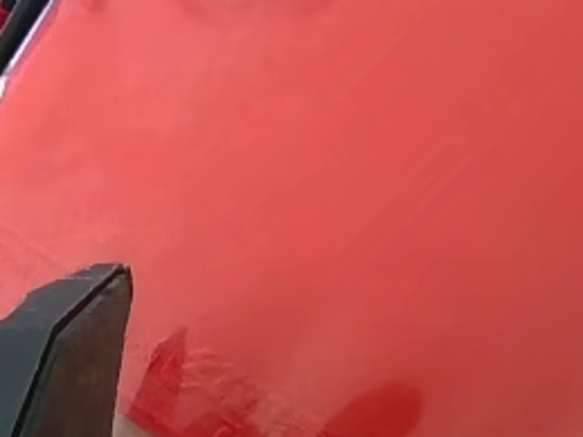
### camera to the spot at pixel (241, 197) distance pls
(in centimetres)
14.8 cm

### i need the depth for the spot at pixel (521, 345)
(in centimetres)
13.4 cm

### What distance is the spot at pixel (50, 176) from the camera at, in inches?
6.1 in

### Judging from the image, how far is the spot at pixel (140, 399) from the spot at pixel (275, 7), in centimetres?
7.3 cm

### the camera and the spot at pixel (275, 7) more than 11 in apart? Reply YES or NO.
NO

